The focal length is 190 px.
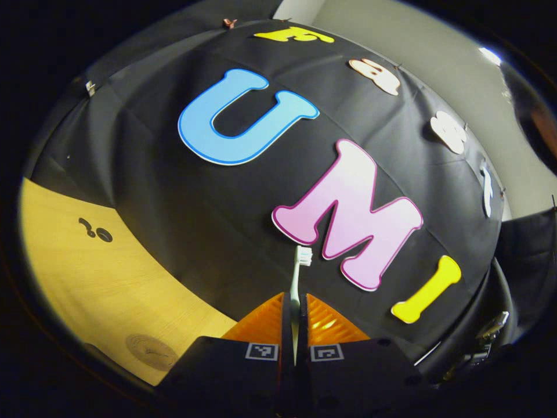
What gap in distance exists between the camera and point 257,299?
0.411 meters

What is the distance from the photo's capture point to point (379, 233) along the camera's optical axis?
0.416m

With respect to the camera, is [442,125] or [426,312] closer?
[426,312]

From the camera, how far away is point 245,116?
41.1 cm

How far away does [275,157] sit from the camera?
41.4cm

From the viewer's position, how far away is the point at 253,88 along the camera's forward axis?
1.362 feet

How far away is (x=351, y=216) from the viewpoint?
41.5 cm

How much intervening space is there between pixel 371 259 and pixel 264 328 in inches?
16.41

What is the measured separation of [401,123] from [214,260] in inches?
28.29

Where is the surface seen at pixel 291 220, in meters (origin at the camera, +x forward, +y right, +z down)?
(0.409, 0.029, 0.028)

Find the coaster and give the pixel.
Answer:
(152, 351)

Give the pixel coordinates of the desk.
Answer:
[78,273]

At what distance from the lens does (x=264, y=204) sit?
0.410 meters

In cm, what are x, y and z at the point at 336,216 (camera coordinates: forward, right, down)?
(41.3, 13.4, 1.9)

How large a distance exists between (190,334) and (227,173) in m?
0.417

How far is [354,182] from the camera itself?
420mm

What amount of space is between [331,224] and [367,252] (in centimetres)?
12.9
